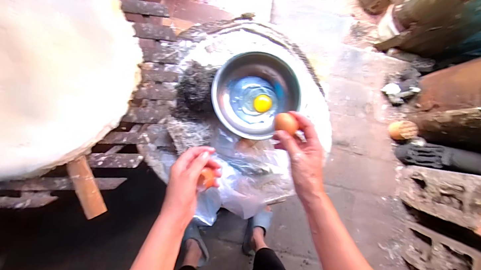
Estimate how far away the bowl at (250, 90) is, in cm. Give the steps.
Opposite edges: (211, 95), (300, 95)
Real span ≈ 20.9 cm
Span in pixels = 300 - 211 = 89 px
Focal length ≈ 220 px
Distance from the camera = focal length · real span / span in pixels = 220 · 20.9 / 89 = 51.7 cm
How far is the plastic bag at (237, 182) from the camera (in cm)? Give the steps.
Opposite edges: (198, 194), (292, 194)
Real span ≈ 21.4 cm
Span in pixels = 292 - 198 = 94 px
Distance from the camera = focal length · real span / span in pixels = 220 · 21.4 / 94 = 50.1 cm
